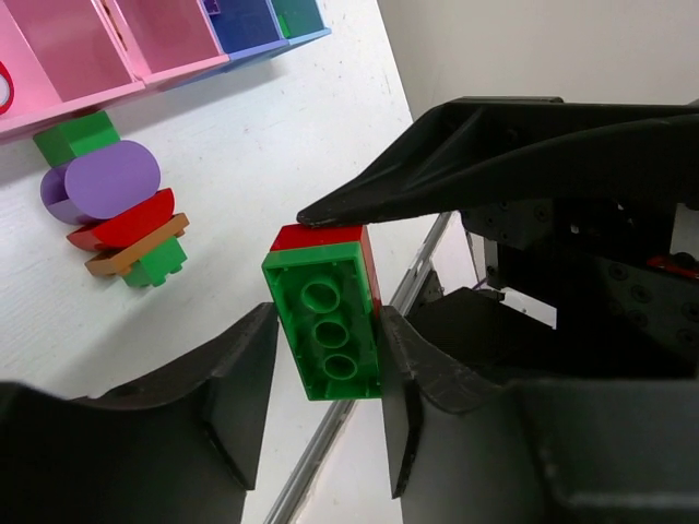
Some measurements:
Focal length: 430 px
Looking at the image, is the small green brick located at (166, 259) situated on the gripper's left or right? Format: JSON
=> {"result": "left"}
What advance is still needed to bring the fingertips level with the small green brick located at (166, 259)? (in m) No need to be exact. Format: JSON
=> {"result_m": 0.10}
